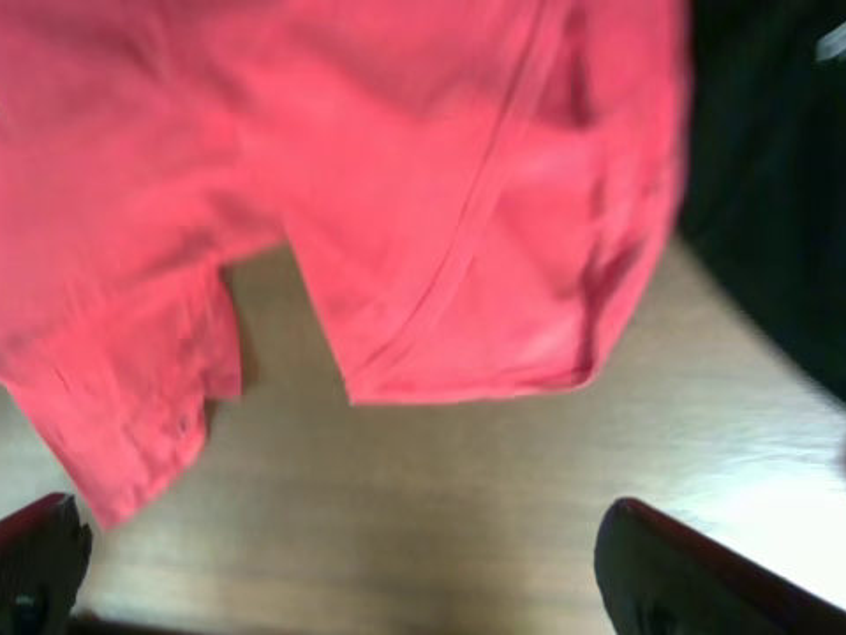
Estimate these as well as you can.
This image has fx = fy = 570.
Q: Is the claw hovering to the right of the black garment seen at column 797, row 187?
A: no
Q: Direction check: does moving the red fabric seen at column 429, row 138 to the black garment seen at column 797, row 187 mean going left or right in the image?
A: right
